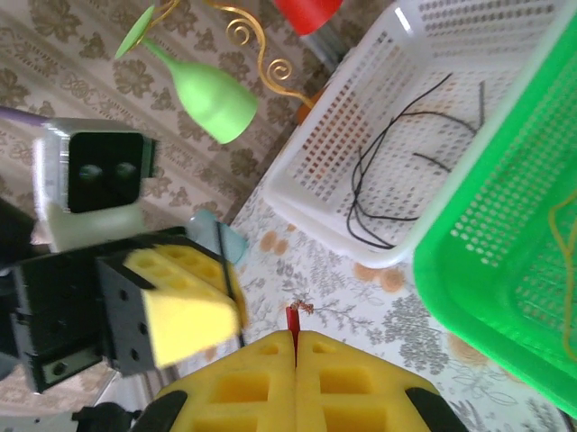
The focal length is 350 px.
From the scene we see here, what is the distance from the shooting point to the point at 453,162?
1.360ft

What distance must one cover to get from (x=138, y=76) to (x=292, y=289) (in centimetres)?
47.0

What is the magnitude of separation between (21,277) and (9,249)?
71mm

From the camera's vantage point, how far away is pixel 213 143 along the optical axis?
736mm

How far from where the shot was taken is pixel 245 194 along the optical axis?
808mm

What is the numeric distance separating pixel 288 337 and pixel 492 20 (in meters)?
0.481

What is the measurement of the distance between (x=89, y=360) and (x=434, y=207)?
10.11 inches

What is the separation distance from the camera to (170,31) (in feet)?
2.089

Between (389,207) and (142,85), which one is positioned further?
(142,85)

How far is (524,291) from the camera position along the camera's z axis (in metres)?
0.302

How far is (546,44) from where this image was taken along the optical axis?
0.288m

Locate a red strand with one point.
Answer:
[294, 320]

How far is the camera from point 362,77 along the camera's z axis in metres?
0.499

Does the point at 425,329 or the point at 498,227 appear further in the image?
the point at 425,329

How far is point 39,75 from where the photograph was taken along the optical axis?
0.559 m

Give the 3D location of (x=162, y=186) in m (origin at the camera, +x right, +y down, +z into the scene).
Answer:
(-0.259, -0.059, 0.709)

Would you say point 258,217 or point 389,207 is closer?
point 389,207

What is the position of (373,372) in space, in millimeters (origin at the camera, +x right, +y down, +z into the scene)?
(16, 31, 70)
